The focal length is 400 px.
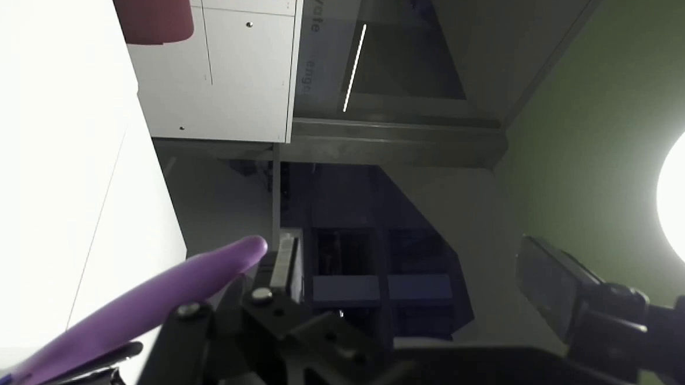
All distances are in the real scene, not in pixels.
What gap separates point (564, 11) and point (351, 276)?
102.87 inches

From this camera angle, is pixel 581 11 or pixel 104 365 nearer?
pixel 104 365

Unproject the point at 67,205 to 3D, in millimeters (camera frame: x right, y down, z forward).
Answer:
(-402, 20, 571)

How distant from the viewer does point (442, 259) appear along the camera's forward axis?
3.85 m

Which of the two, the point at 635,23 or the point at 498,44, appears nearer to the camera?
the point at 635,23

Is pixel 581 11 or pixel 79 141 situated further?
pixel 581 11

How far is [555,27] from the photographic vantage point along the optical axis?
255.3 centimetres

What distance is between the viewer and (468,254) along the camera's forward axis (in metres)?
3.47

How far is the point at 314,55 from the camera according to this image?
2350 millimetres

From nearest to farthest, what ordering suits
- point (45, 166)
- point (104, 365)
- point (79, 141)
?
point (104, 365), point (45, 166), point (79, 141)

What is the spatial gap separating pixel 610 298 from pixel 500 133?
10.820 feet

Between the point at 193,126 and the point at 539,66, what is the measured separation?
2233 millimetres

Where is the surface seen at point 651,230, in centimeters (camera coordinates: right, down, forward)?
(149.7, 18.4, 197.7)

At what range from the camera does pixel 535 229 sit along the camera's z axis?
2832 millimetres

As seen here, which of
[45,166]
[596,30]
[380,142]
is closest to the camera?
[45,166]

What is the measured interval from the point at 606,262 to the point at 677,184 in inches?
40.36

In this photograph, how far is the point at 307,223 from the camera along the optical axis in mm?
3894

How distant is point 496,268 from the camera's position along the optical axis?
3368mm

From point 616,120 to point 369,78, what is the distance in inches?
67.71

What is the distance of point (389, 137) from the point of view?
286.2cm

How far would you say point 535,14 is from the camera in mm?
2729

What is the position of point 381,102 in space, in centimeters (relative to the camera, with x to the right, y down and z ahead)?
(29.1, -67.8, 303.3)

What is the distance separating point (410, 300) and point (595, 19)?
255.9cm
